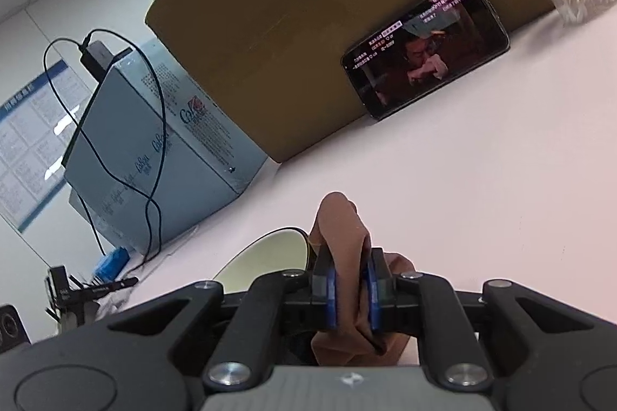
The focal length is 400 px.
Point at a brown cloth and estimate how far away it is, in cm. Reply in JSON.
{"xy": [337, 228], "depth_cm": 12.1}
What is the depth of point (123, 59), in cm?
53.6
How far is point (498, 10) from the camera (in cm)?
34.5
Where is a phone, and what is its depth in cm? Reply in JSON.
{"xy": [454, 30], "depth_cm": 34.9}
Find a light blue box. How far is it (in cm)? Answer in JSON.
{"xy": [211, 162], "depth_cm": 60.2}
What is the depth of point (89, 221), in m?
1.011
